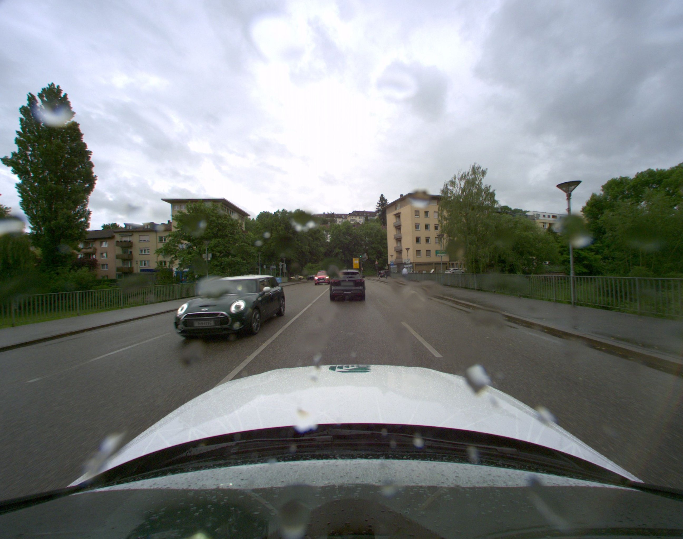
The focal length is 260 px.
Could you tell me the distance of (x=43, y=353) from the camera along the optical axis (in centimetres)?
553

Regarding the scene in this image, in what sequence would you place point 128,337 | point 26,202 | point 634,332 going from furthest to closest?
point 26,202 > point 128,337 > point 634,332

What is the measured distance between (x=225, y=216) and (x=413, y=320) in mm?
43675

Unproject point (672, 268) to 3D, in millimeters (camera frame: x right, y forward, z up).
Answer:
(39336, 30818, -107)

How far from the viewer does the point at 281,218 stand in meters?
53.5

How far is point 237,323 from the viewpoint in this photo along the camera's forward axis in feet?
19.9

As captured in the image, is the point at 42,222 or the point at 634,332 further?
the point at 42,222

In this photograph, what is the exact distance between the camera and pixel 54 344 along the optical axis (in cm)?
624

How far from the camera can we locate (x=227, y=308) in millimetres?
6158

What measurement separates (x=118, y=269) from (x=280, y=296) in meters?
68.3

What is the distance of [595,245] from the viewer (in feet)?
194

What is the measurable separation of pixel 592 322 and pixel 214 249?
42.0 metres

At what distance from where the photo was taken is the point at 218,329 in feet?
19.8

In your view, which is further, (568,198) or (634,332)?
(568,198)

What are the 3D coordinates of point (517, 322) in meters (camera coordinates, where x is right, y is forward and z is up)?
(4.71, 7.04, -1.49)

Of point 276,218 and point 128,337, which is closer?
point 128,337

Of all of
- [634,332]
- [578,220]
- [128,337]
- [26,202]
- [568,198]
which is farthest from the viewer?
[578,220]

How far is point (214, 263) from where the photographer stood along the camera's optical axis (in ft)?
126

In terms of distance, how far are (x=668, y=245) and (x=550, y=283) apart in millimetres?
37601

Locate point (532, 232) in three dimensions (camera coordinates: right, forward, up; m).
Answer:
(32.92, 45.21, 6.17)

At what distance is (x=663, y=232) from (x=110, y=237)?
314 feet

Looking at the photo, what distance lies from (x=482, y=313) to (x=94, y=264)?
76.0 m

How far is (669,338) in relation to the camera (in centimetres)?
477
